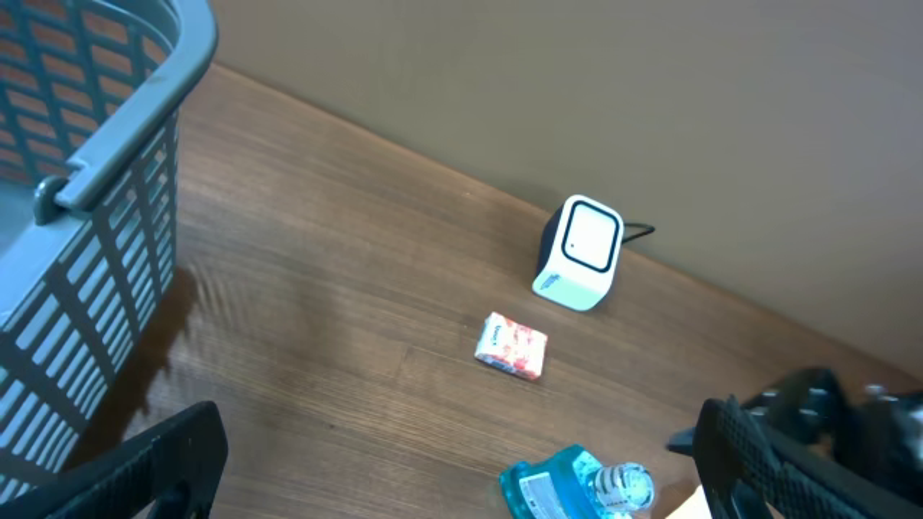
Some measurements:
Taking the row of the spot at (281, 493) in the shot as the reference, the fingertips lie above it.
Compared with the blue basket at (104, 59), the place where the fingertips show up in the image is lower.
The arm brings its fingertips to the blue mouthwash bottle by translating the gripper 81 millimetres to the right, 248 millimetres down and 178 millimetres forward.
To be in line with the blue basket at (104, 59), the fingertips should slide 239 millimetres to the left.
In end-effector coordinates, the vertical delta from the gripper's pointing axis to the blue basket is 57 millimetres up.
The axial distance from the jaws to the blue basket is 264 millimetres.
